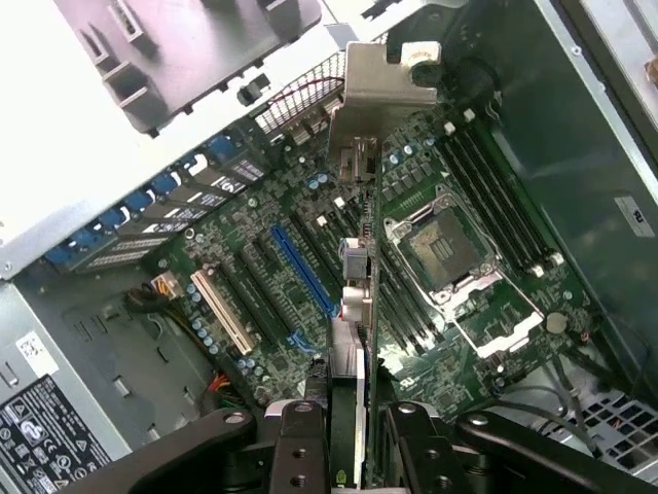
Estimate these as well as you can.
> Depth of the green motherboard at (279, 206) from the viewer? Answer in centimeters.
~36.6 cm.
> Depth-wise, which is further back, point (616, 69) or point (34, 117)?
Point (34, 117).
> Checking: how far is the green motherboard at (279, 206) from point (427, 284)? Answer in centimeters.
~15.1 cm.
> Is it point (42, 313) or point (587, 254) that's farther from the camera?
Point (587, 254).
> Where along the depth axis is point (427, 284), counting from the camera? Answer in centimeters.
~36.6 cm.
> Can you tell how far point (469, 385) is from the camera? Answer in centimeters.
~37.4 cm.
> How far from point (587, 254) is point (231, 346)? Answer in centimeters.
~31.8 cm.
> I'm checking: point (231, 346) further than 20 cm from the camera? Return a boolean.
True
